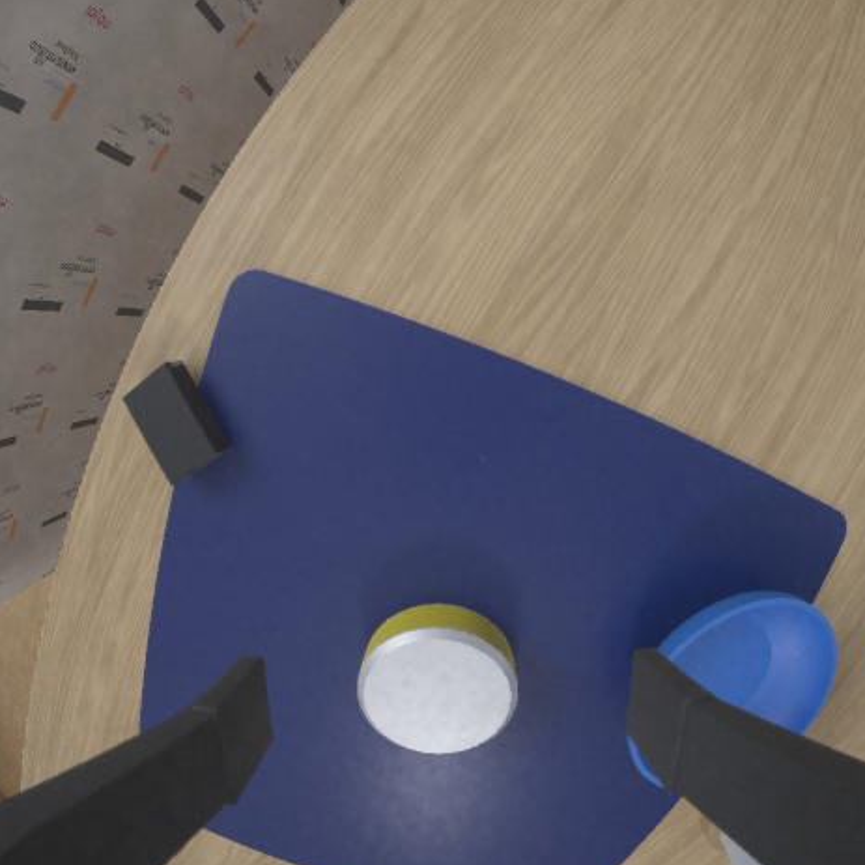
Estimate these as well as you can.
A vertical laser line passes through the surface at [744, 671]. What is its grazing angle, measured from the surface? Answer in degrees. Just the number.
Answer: 90
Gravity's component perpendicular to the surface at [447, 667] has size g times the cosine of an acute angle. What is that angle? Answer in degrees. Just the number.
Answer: 0
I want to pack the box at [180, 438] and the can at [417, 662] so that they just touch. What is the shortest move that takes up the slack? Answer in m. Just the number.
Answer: 0.13
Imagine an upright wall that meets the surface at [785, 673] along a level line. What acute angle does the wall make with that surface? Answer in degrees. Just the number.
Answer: 56
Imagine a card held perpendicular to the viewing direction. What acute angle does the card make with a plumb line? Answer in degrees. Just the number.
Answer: 81
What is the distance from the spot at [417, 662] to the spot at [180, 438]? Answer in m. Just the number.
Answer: 0.17
